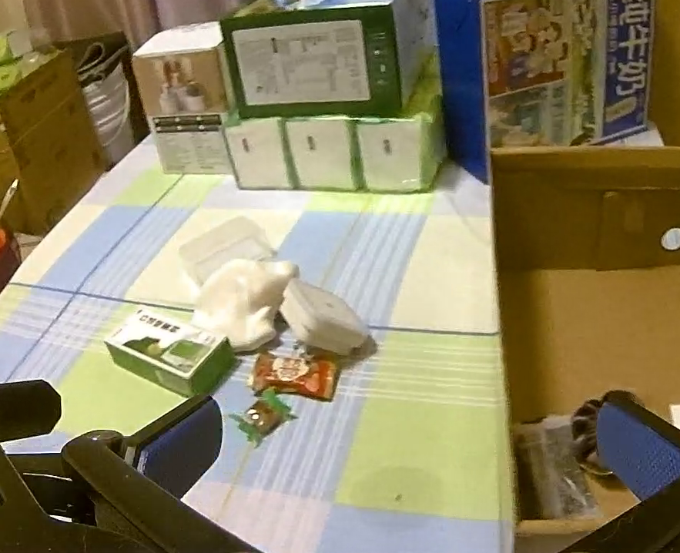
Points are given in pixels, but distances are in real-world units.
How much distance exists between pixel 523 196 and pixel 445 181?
0.21 m

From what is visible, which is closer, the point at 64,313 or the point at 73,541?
the point at 73,541

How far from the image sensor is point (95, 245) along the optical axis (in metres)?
0.69

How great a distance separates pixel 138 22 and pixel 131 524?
1880 millimetres

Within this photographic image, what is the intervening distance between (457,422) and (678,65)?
0.62m

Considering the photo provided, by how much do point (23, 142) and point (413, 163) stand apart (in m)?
1.08

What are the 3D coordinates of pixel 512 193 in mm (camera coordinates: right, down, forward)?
(147, -71, 476)

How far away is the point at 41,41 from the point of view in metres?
1.44

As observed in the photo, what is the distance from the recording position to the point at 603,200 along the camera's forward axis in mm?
462

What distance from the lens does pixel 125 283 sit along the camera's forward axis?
61.8 cm

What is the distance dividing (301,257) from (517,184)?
24.0 centimetres

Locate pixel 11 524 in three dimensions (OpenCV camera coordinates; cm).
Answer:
(-4.3, 3.1, 6.1)

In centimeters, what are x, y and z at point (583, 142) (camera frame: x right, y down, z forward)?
(30.6, -17.0, 67.6)

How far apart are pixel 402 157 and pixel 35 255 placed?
49.0 cm

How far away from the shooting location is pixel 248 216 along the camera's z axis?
68.3 cm

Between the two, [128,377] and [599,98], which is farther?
[599,98]

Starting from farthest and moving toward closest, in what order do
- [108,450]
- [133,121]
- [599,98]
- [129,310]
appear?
[133,121]
[599,98]
[129,310]
[108,450]

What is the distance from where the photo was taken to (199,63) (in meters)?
0.67

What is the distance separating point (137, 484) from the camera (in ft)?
0.25

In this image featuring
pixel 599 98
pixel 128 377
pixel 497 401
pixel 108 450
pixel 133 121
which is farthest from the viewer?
pixel 133 121

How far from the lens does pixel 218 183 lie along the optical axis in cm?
75.3

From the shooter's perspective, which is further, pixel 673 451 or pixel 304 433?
pixel 304 433

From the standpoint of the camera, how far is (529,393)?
41.8 cm
